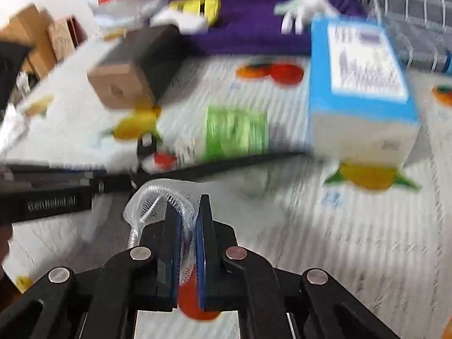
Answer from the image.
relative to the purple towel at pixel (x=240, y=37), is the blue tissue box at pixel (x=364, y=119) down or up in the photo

down

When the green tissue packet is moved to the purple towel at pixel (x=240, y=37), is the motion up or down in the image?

up

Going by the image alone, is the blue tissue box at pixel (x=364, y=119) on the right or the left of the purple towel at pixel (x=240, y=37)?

right

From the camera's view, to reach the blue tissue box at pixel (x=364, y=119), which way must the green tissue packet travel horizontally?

right

